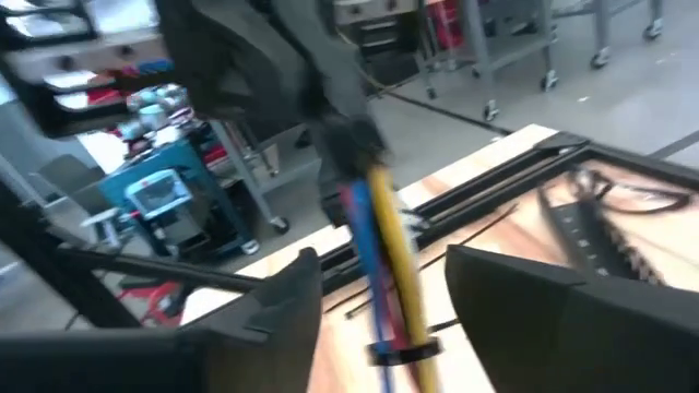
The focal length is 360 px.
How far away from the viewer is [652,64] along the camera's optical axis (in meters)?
2.528

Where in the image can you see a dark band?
(403, 352)

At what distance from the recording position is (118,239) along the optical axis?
241.0cm

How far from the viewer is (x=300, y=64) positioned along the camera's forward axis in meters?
0.105

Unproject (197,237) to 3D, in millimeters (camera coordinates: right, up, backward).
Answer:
(-1074, -272, -2460)

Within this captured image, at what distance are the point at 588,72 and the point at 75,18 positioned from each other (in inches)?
137.70

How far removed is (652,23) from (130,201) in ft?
13.604

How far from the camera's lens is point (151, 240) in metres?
2.297

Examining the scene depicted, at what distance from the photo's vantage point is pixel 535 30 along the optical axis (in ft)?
9.944

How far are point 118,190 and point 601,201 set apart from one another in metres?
2.384

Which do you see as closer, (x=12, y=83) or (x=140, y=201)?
(x=12, y=83)

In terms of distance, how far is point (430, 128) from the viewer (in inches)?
121.71

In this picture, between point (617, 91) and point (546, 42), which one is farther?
point (546, 42)

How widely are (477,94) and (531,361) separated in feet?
11.844

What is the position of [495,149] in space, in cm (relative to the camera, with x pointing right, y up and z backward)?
(28.1, 9.7, -68.7)

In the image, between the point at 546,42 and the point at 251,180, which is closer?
the point at 251,180

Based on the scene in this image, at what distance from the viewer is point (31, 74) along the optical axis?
128mm

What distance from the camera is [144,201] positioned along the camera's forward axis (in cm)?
212.6
